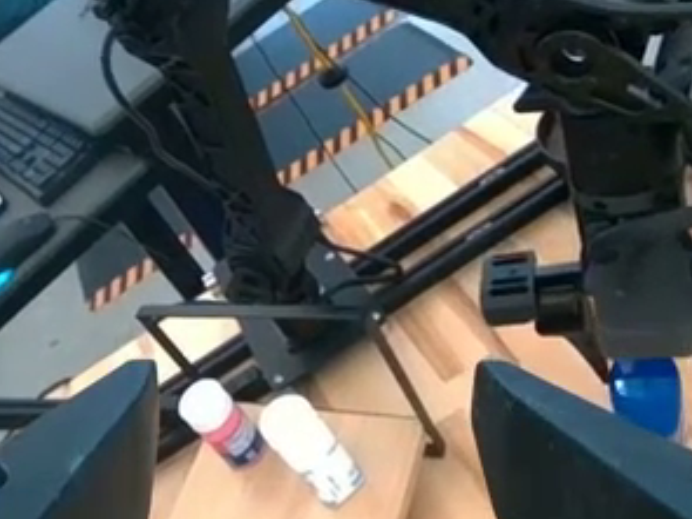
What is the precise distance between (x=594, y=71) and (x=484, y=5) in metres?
0.060

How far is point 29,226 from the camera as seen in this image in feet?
3.189

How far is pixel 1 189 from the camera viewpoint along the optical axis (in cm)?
109.3

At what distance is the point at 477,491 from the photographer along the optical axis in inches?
23.04

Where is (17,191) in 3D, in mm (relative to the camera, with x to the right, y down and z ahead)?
(-482, -100, 1067)

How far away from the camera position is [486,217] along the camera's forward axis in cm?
76.1

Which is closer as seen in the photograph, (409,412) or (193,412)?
(193,412)

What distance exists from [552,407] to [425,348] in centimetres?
60.9

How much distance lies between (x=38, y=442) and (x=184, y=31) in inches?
16.91

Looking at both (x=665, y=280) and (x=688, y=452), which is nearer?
(x=688, y=452)

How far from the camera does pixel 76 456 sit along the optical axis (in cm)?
7.1

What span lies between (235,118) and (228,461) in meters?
0.276

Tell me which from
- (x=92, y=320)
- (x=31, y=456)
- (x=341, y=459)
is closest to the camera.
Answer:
(x=31, y=456)

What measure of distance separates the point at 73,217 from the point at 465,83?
1.764m

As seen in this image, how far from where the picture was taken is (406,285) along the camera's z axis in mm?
738

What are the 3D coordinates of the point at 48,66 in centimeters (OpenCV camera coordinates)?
(-49.3, -31.8, 120.6)

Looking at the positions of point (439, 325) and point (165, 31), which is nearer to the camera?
point (165, 31)

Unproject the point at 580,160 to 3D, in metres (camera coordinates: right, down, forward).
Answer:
(0.121, -0.051, 0.414)

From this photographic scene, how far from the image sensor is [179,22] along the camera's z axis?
1.497 feet

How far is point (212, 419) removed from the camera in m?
0.582

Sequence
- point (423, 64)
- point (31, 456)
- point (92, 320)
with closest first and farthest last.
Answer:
point (31, 456) < point (92, 320) < point (423, 64)

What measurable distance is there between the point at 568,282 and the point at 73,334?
2.102 metres

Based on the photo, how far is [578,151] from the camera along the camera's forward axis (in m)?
0.411
